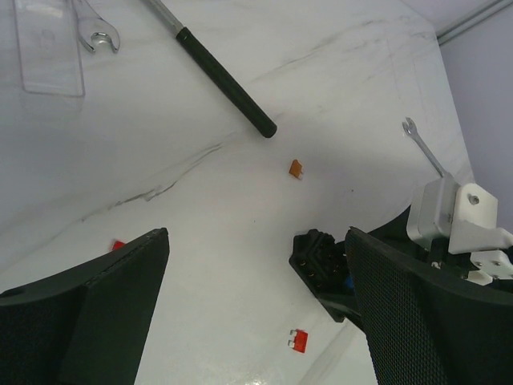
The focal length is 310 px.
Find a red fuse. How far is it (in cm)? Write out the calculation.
Location: (300, 336)
Edge pixels: (296, 350), (299, 330)
Size in the image = √((299 - 296)² + (350 - 330)²) = 20 px
True size ≈ 1.9 cm
Depth = focal length × true size / size in the image = 310 × 1.9 / 20 = 29.4 cm
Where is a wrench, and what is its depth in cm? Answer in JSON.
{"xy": [93, 28], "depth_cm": 25.4}
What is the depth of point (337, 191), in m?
0.40
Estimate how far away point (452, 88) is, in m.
0.77
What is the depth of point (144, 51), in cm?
28.1
